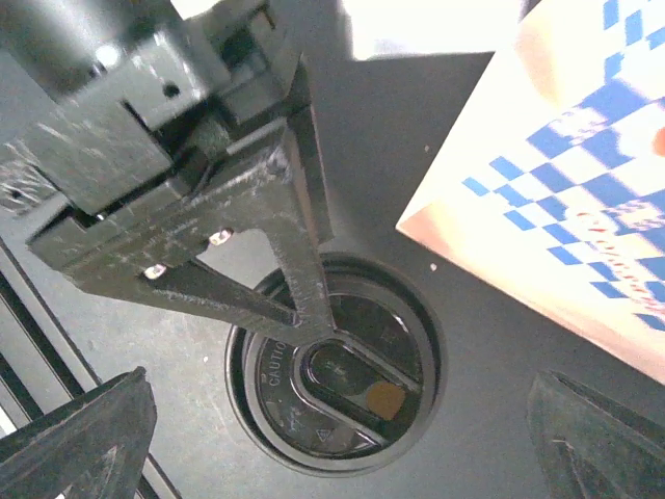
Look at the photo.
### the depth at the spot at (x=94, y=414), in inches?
I'd say 2.8 in.

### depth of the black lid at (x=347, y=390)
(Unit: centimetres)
Somewhere near 15.4 cm.

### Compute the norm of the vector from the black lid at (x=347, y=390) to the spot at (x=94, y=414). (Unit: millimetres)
The distance is about 98 mm.

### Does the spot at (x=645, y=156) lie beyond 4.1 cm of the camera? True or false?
true

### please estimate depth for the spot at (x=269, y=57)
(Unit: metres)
I'd say 0.105 m.

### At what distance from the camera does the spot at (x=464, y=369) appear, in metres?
The spot at (x=464, y=369) sits about 0.274 m away.

